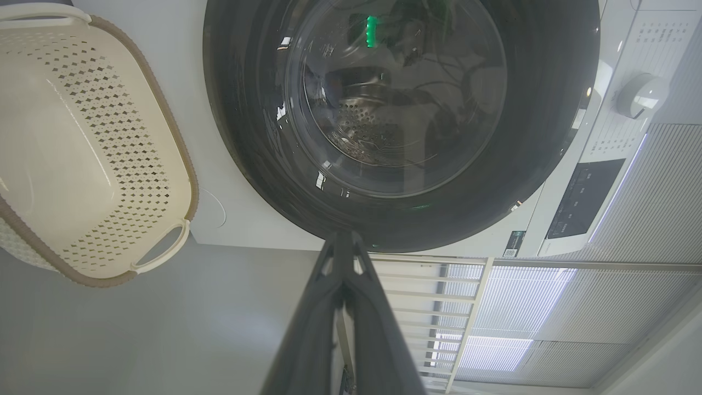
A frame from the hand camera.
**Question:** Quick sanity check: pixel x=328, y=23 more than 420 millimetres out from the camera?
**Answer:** Nope.

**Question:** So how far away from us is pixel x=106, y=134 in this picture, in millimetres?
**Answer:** Approximately 383 millimetres.

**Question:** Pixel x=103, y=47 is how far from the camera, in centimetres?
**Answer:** Approximately 29.3 centimetres.

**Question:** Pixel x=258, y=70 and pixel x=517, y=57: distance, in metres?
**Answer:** Approximately 0.307 metres.

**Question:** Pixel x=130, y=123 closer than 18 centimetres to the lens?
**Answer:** Nope.

